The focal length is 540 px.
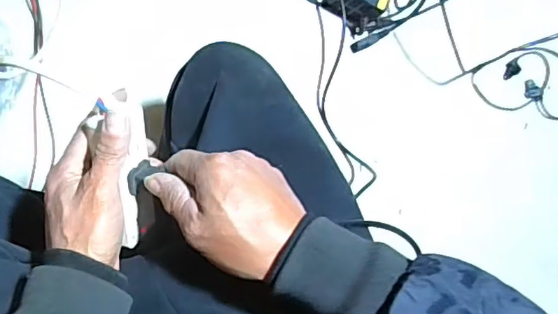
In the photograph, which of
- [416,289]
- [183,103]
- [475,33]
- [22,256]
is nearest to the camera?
[416,289]

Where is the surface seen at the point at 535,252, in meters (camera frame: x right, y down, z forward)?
(0.447, 0.171, 1.028)

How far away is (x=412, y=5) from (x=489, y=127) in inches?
9.90

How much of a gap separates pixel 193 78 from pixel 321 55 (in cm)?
35.6

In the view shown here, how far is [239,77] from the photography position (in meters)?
0.550

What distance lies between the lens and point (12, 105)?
2.429ft

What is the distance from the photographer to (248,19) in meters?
0.844

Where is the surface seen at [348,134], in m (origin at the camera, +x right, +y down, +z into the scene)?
(0.109, -0.036, 0.903)

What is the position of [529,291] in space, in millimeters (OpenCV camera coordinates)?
(444, 244, 1041)

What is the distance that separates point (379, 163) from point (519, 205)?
27.7 centimetres

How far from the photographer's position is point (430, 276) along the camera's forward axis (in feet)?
1.126

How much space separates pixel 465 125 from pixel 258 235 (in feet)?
2.377

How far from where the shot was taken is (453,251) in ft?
3.286

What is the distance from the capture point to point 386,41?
93.9 cm

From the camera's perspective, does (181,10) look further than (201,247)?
Yes

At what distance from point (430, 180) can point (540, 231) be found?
0.718 feet

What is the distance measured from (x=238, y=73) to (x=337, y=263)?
26.6cm

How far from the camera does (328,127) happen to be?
34.47 inches

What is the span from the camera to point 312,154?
1.749ft

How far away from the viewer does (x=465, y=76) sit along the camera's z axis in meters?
0.987

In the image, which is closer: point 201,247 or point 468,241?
point 201,247

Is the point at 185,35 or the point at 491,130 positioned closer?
the point at 185,35

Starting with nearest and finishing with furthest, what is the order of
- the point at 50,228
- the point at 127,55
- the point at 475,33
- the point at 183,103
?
1. the point at 50,228
2. the point at 183,103
3. the point at 127,55
4. the point at 475,33
